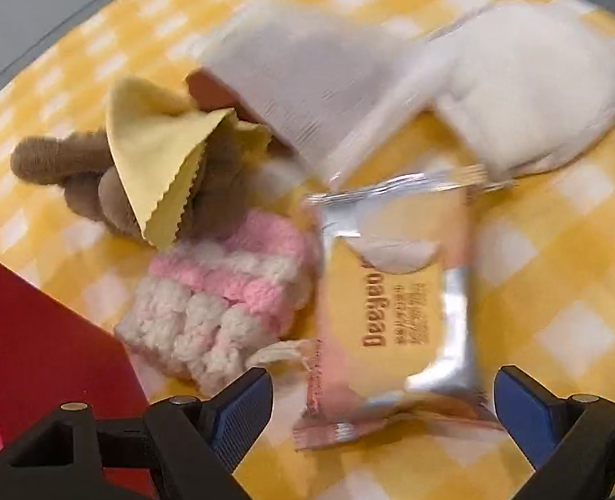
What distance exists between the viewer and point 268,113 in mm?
241

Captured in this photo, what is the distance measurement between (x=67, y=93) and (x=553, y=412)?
0.420m

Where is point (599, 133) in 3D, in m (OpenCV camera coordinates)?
(0.150, -0.062, 0.223)

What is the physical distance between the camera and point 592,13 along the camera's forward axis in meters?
0.273

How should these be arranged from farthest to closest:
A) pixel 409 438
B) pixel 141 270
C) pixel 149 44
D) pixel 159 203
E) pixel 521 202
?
pixel 149 44 > pixel 141 270 > pixel 521 202 > pixel 409 438 > pixel 159 203

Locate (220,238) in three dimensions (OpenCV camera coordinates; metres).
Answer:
(-0.041, -0.005, 0.233)

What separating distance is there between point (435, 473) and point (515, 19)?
0.266 metres

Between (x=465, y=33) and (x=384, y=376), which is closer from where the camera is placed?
(x=384, y=376)

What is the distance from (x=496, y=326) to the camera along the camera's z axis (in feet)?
0.658

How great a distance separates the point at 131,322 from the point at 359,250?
104 mm

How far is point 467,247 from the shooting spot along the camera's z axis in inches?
7.47

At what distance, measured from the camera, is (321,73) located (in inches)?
9.62

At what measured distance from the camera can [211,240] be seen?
0.233 metres

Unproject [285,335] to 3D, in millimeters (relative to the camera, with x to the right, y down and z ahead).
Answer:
(-10, 38, 222)

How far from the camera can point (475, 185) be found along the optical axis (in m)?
0.216

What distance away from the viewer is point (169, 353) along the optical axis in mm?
197

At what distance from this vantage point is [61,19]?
1304 millimetres

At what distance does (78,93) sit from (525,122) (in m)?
0.339

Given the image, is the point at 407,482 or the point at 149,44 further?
the point at 149,44

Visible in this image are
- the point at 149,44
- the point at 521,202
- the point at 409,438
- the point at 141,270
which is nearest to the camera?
the point at 409,438

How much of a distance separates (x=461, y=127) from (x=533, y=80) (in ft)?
0.218

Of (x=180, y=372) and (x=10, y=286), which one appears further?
(x=180, y=372)

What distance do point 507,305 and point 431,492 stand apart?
0.087m
